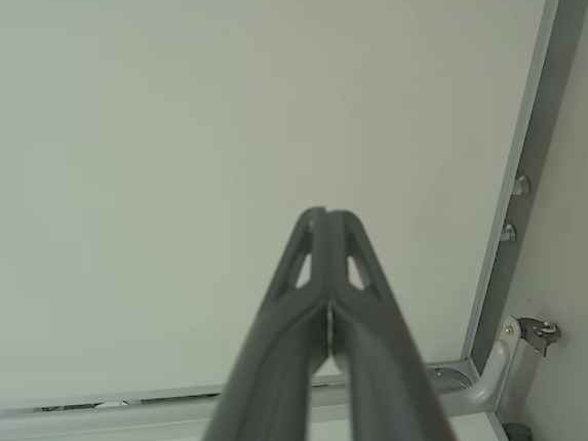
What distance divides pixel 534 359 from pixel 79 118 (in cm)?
85.2

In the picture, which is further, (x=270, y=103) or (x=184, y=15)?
(x=270, y=103)

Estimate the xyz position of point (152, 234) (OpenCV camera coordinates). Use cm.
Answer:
(-22.7, 2.2, 82.2)

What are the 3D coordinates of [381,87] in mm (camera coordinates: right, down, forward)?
(126, -192, 715)

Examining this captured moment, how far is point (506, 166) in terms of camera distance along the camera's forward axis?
0.802 meters

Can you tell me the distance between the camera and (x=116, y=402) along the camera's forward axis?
103.0cm

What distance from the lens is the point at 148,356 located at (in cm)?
97.0

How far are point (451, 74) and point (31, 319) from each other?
2.640 ft

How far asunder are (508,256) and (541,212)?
0.152m

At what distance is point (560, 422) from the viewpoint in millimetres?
840

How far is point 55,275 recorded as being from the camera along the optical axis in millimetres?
848

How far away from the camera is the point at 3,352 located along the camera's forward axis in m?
0.937

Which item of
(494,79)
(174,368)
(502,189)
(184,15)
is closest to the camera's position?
(184,15)

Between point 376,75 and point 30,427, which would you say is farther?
point 30,427

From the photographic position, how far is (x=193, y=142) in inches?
29.21

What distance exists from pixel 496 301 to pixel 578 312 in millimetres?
263

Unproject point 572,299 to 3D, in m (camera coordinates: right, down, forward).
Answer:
(0.434, 0.125, 0.782)

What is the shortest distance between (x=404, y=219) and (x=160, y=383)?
22.50 inches

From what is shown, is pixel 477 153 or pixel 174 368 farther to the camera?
pixel 174 368

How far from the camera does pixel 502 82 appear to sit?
0.720 metres

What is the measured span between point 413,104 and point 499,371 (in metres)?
0.491

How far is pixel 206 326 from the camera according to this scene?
0.940 m

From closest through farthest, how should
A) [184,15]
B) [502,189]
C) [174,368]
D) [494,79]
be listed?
[184,15] < [494,79] < [502,189] < [174,368]
